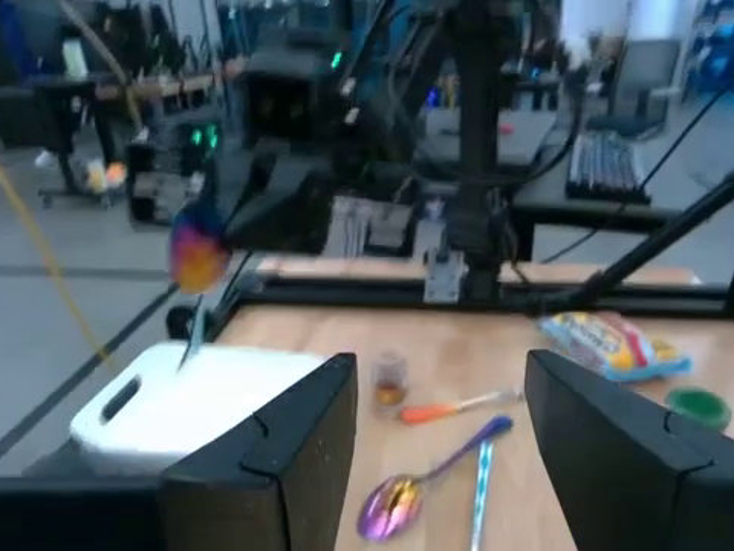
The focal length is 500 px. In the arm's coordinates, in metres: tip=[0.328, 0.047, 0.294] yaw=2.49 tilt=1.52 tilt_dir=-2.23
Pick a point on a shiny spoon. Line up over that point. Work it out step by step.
Shiny spoon: at (390, 511)
Going straight down, the gripper lands: below the image
Offset right in the image ≈ -0.022 m
Offset up in the image ≈ 0.215 m
Image right, in the arm's axes = (cos(yaw), sin(yaw)) = (cos(2.49), sin(2.49)) = (-0.795, 0.606)
Image up, in the arm's axes = (-sin(yaw), cos(yaw)) = (-0.606, -0.795)
Move = offset right · image right + offset up · image up = -0.022 · (-0.795, 0.606) + 0.215 · (-0.606, -0.795) = (-0.113, -0.184) m
New position = tip + move = (0.328, 0.047) + (-0.113, -0.184) = (0.215, -0.137) m
Length of the move = √((-0.113)² + (-0.184)²) = 0.216 m
Lined up to begin with (within 0.02 m)? 0.216 ≥ 0.02, so no
